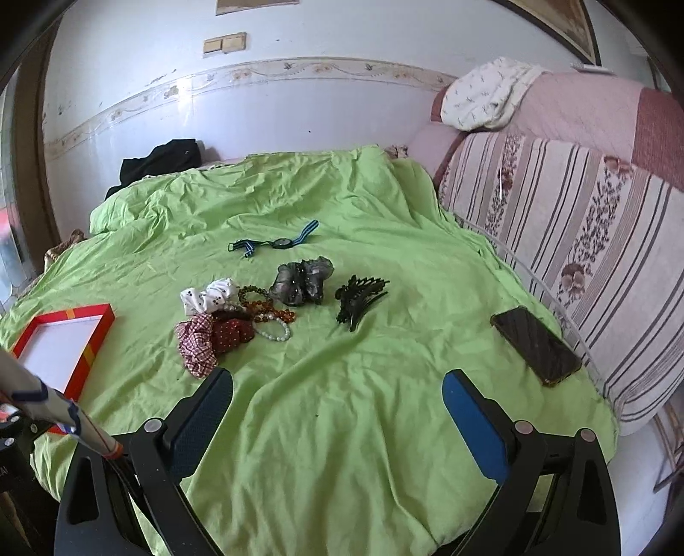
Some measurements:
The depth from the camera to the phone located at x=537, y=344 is 28.4 centimeters.
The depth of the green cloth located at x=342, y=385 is 27.4 centimeters.
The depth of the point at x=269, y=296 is 41.0 centimeters.
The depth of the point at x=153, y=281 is 45.0 centimeters.
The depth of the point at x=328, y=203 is 66.2 centimeters.
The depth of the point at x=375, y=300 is 39.4 centimeters.
